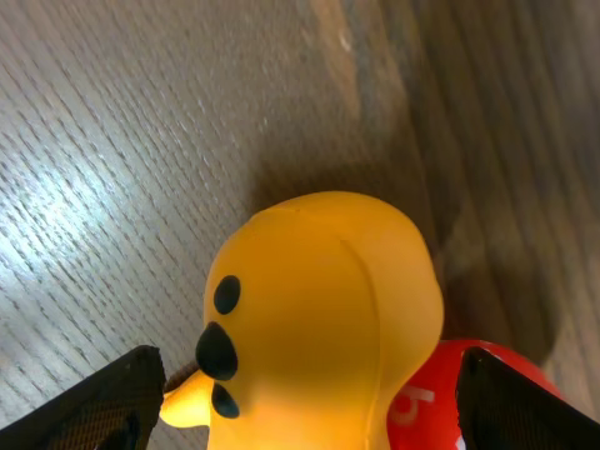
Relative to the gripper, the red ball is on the right.
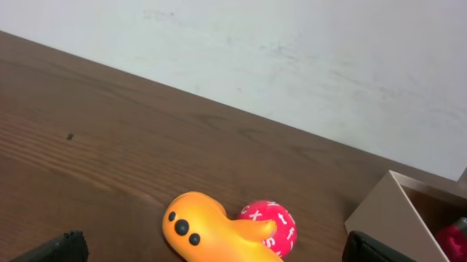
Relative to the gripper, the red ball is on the right.
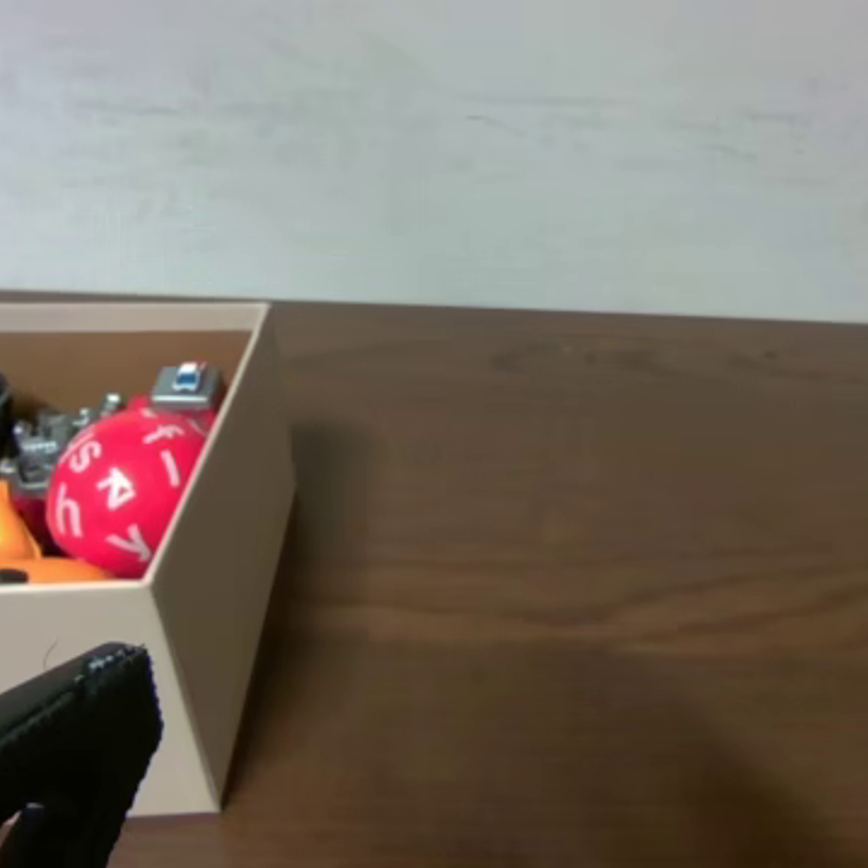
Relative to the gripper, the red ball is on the left.
